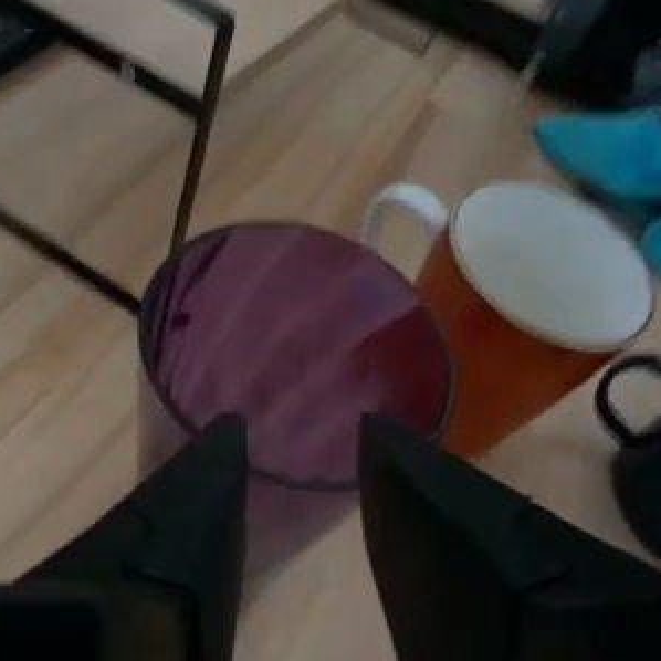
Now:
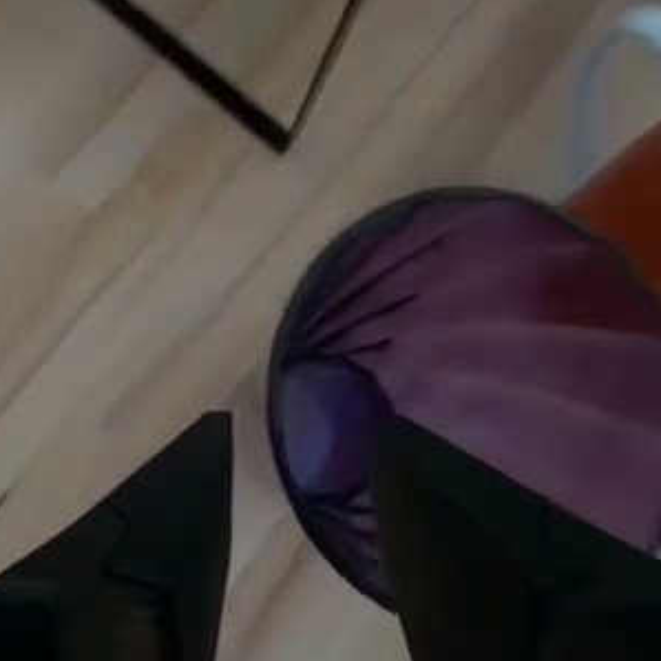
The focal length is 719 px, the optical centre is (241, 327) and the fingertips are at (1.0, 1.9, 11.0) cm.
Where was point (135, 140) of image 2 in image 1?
[33, 321]
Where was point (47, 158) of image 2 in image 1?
out of view
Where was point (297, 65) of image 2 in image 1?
[158, 262]
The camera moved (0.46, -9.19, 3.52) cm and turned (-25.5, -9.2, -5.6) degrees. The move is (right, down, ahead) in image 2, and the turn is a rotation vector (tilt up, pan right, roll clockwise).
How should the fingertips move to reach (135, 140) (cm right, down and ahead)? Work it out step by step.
Match in image 1: (33, 321)
Lens distortion: small
Corrected for the turn = (33, 321) rotated by (25.5, 9.2, 5.6) degrees = (157, -34)
Shift in y = -34 - 140 = -174 px
Pixels from centre = -34 - 327 = -361 px
Depth = (focal length * move down - pixels from centre * move ahead) / shift = (719 * (-9.19) - (-361) * 3.52) / (-174) = (-6607.61 - (-1270.72)) / (-174) = -5336.89 / (-174) = 30.7 cm
Right of the camera = (x - centre x) * depth / focal length = (135 - 241) * 30.7 / 719 = -4.5 cm
Down from the camera = (y - centre y) * depth / focal length = (140 - 327) * 30.7 / 719 = -8.0 cm
Offset = (right, down, depth) - fingertips = (-4.5, -8.0, 30.7) - (1.0, 1.9, 11.0) = (-5.5, -9.9, 19.7) cm
Is that point where the fingertips would close? no
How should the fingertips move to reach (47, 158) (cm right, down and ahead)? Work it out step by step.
Match in image 1: out of view, so can't triangulate
Estimated depth ≈ 29.9 cm
Right of the camera = (x - centre x) * depth / focal length = (47 - 241) * 29.9 / 719 = -8.1 cm
Down from the camera = (y - centre y) * depth / focal length = (158 - 327) * 29.9 / 719 = -7.0 cm
Offset = (right, down, depth) - fingertips = (-8.1, -7.0, 29.9) - (1.0, 1.9, 11.0) = (-9.1, -8.9, 18.9) cm
Is that point where the fingertips would close? no
